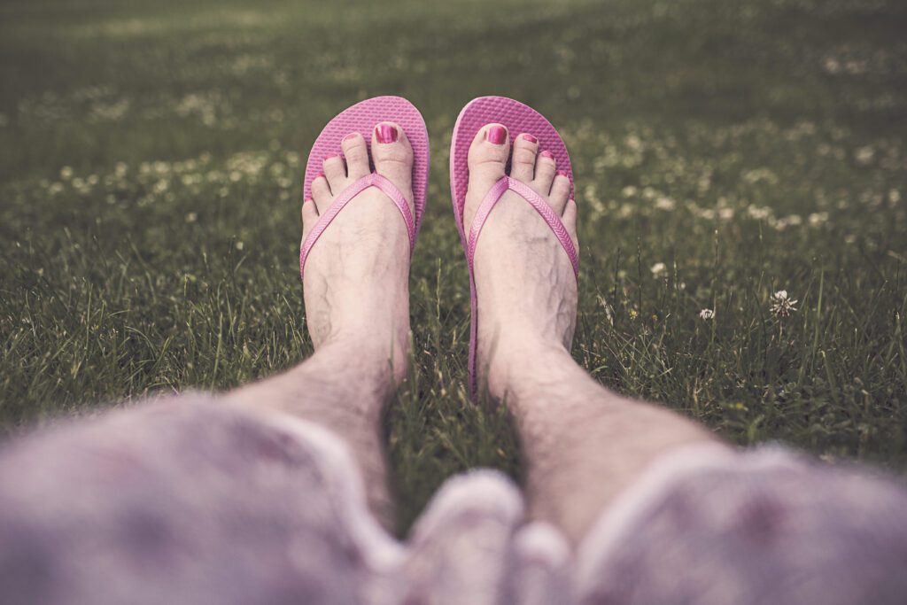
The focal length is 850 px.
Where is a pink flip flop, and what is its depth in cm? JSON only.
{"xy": [459, 183], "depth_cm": 69.9}
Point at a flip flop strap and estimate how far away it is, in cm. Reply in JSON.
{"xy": [346, 199], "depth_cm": 68.7}
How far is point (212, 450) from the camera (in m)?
0.346
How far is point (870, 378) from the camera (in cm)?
53.4
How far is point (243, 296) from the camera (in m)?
0.643
